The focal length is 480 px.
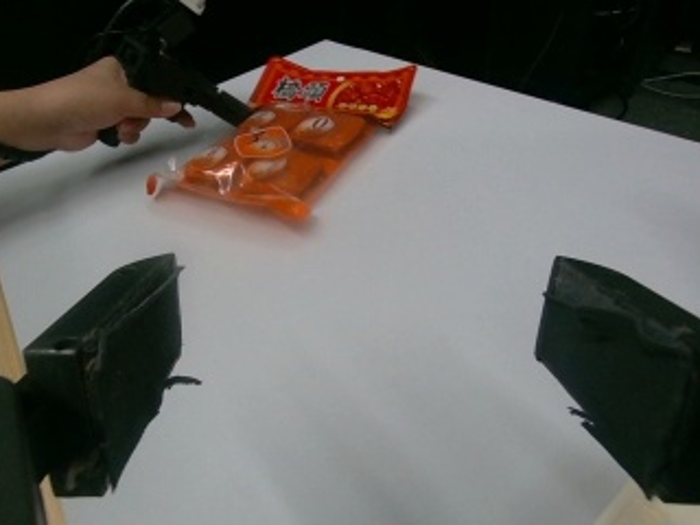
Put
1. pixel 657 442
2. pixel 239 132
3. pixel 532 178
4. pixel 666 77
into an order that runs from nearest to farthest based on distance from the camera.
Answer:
pixel 657 442
pixel 532 178
pixel 239 132
pixel 666 77

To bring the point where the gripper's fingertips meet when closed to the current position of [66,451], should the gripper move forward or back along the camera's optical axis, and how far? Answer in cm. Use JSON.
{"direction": "back", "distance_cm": 4.9}

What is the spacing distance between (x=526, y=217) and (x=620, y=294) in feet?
0.932

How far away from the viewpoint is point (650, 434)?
74 mm

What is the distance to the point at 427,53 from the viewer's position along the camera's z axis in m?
1.600

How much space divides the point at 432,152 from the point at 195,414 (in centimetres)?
29.9

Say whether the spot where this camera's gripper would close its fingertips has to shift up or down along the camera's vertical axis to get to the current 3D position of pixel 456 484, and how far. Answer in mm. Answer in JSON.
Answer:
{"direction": "down", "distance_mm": 94}

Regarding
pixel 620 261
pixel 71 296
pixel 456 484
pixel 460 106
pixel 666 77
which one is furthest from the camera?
pixel 666 77

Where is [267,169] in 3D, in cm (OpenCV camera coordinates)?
(-7.1, -8.0, 40.3)

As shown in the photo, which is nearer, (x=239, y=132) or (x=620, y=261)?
(x=620, y=261)

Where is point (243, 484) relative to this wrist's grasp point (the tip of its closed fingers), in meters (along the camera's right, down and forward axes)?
(-0.051, 0.101, 0.114)

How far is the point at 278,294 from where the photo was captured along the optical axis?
32.0 centimetres

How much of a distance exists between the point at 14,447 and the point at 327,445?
20.3cm

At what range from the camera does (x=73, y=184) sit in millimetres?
468

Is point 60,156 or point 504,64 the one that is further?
point 504,64

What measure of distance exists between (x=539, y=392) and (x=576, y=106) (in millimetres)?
1635

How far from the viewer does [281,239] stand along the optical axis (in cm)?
36.4

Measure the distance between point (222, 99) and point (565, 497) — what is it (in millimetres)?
424

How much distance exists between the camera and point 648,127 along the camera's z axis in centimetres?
158.9

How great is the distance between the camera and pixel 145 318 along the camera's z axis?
0.248ft

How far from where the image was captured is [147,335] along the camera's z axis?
7.6 cm

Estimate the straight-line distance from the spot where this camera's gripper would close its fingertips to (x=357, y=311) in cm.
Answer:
19.1

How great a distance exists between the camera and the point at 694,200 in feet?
1.135

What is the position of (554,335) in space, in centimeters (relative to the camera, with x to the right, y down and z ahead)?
(4.0, 1.4, 9.6)

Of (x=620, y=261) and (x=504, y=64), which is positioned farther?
(x=504, y=64)

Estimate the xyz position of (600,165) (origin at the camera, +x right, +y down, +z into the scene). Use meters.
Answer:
(0.196, -0.077, 0.389)
